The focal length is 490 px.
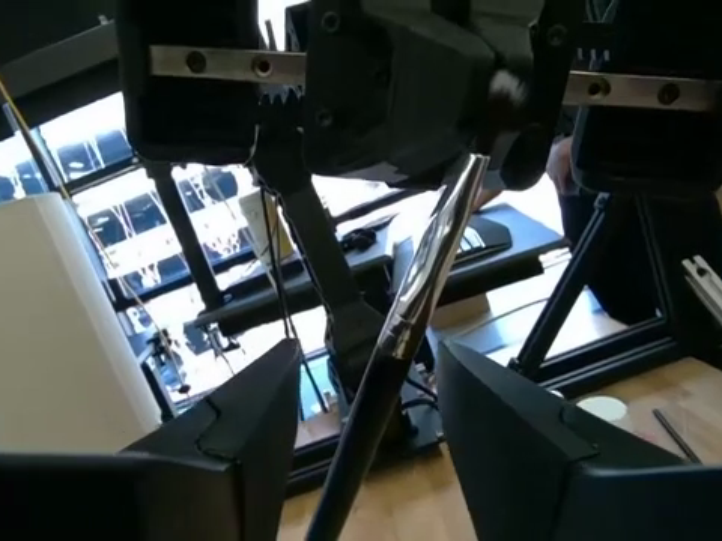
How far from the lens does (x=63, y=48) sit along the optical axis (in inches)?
101.80

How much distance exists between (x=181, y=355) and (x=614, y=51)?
2.386 m

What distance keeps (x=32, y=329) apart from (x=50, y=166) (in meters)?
2.911

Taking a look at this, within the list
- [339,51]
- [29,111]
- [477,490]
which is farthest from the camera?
[29,111]

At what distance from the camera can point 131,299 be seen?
298.2 centimetres

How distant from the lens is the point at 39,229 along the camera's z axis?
39.0cm

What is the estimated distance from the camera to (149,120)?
149 mm

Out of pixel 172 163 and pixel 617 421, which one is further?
pixel 617 421

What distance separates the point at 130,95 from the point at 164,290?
120.49 inches

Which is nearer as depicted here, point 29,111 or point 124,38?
point 124,38

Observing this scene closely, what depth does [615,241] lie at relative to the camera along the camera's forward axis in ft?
1.787

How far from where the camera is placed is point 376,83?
13.2 cm

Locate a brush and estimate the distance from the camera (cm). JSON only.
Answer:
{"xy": [400, 338], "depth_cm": 8.9}

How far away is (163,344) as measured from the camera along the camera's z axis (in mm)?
2177

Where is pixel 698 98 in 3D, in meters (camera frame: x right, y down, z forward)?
(0.099, -0.051, 0.151)

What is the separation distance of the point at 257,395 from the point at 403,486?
49.9 cm

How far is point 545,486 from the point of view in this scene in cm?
6.4

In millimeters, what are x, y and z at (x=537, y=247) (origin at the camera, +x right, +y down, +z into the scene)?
(344, -46, 984)
